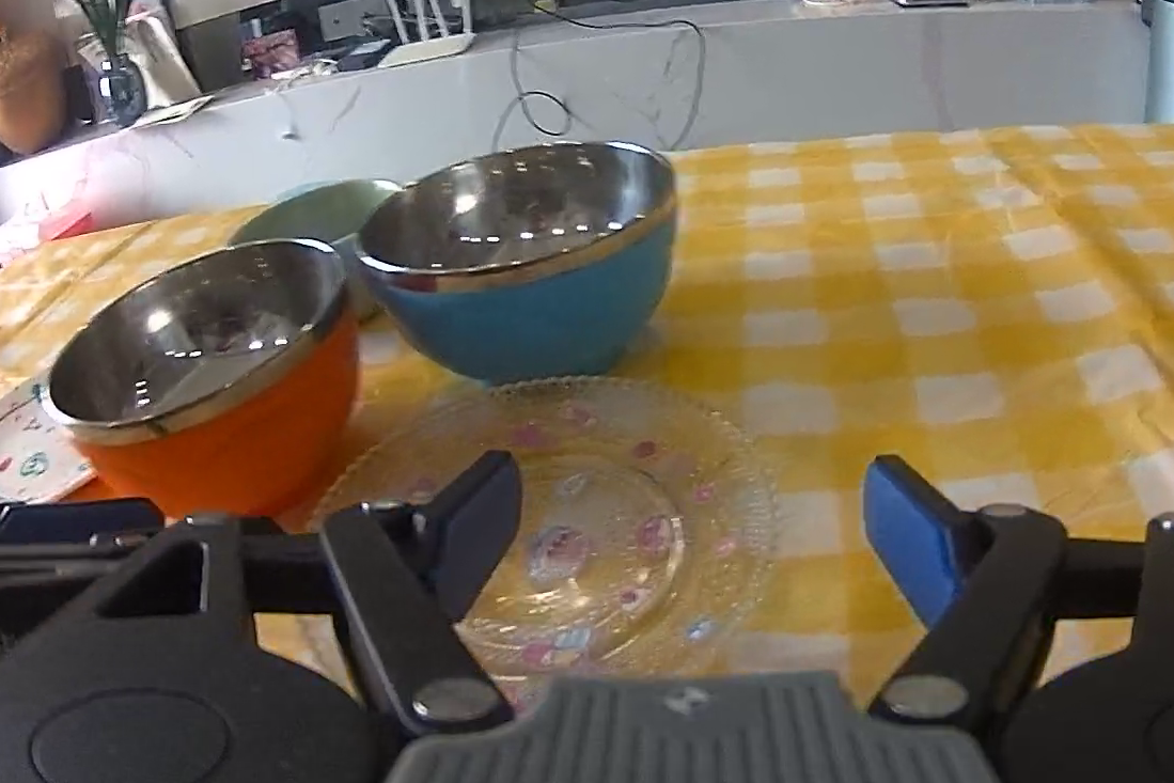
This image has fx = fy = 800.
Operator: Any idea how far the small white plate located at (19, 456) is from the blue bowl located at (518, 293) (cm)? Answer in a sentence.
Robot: distance from the small white plate located at (19, 456) to the blue bowl located at (518, 293) is roughly 30.5 centimeters
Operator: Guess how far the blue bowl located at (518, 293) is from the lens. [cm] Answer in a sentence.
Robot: The blue bowl located at (518, 293) appears at a camera distance of 27.0 centimeters.
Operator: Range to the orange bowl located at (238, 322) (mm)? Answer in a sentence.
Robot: Measured from the camera, the orange bowl located at (238, 322) is 299 millimeters away.
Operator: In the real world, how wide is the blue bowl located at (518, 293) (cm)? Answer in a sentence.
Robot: The physical width of the blue bowl located at (518, 293) comes out to 11.5 centimeters.
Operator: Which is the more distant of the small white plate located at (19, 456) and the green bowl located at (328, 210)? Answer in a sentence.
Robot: Out of the small white plate located at (19, 456) and the green bowl located at (328, 210), the one further from the camera is the green bowl.
